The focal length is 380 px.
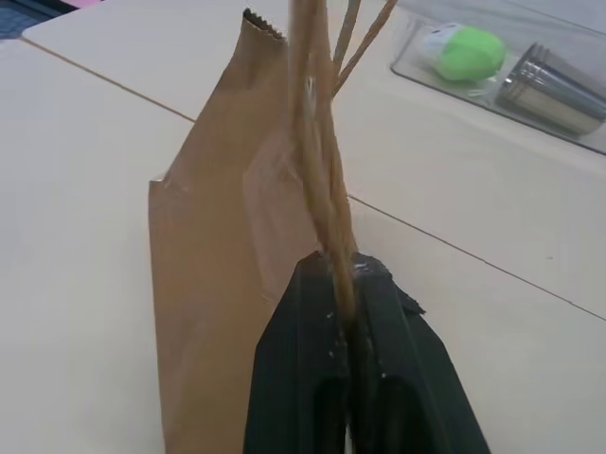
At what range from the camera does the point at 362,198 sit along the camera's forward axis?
27.9cm

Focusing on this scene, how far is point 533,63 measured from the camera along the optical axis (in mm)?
381

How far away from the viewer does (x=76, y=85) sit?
30.0 cm

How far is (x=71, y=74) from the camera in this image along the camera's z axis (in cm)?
30.8

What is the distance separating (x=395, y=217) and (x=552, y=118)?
0.824ft

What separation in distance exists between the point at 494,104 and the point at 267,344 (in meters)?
0.429

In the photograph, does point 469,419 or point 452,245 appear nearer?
point 469,419

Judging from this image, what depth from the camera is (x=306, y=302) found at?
0.069 m

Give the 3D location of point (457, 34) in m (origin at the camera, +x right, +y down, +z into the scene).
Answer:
(0.165, -0.208, 0.396)

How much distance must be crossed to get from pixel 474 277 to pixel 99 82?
0.329m

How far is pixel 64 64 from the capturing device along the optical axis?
315 mm

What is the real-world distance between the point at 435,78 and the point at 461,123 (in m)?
0.070

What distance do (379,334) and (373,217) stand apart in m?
0.214

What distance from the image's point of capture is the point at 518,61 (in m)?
0.387

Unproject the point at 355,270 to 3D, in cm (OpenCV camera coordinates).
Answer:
(1.1, 0.8, 7.6)

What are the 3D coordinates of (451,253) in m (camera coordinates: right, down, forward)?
(0.105, 0.017, 0.265)

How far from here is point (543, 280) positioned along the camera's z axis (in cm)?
26.5

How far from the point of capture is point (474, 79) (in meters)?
0.399

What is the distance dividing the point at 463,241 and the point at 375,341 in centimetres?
23.8
